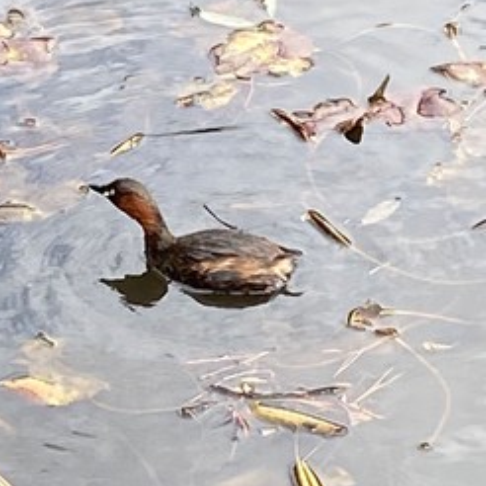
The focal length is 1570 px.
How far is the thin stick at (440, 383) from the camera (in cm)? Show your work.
Opposite edges: (400, 337), (426, 450)
True size ≈ 29.2 cm
Size in pixels = √((426 - 400)² + (450 - 337)²) = 116 px
Distance from the camera = focal length × true size / size in pixels = 1570 × 29.2 / 116 = 395.2 cm
